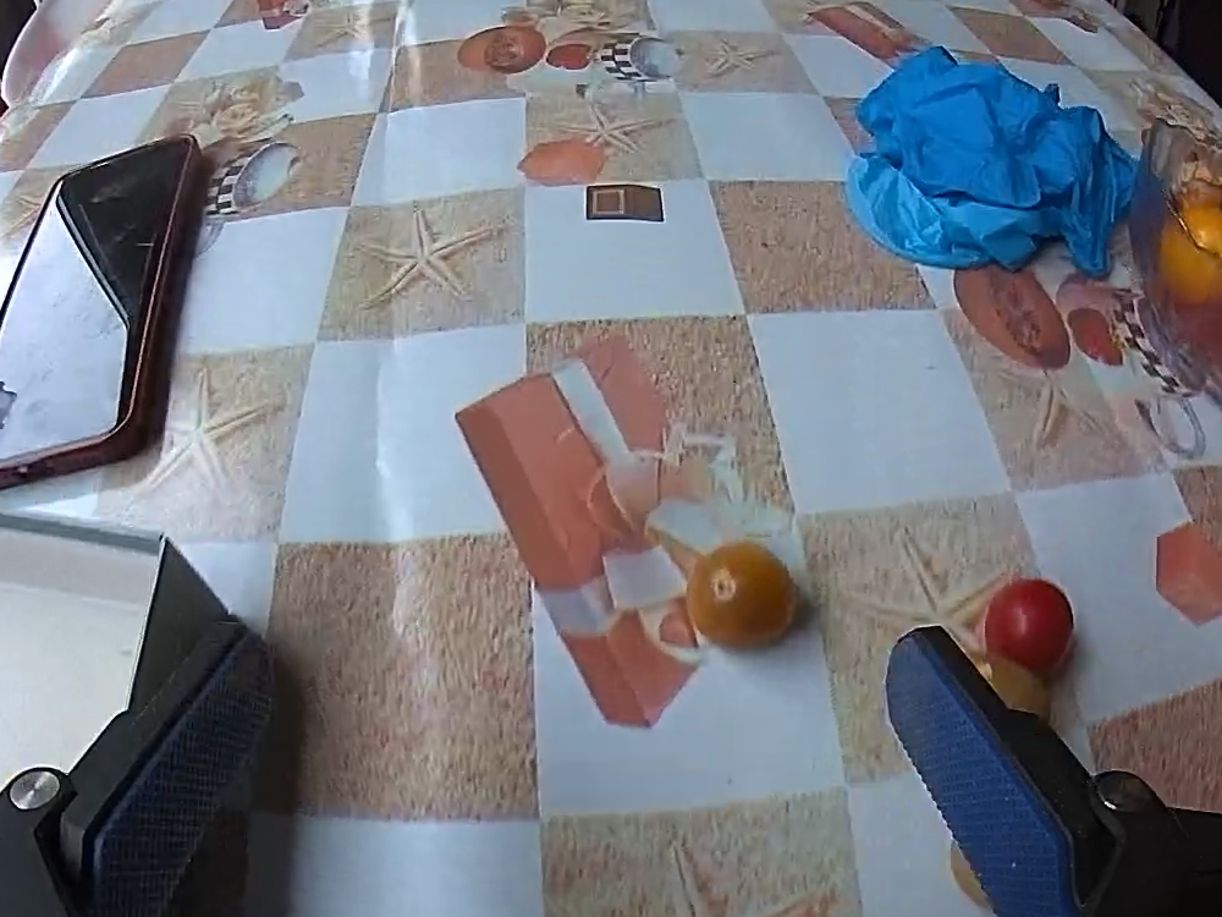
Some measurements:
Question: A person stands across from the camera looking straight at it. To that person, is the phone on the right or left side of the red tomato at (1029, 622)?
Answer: right

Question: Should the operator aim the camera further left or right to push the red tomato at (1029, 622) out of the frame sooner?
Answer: left

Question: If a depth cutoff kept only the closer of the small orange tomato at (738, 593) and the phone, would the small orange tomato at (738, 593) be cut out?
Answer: no

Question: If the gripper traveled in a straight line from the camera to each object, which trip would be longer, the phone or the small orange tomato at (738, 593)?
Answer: the phone

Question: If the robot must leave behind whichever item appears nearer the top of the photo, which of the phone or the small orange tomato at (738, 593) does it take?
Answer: the small orange tomato

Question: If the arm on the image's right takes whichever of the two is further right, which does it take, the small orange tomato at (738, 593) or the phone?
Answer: the small orange tomato

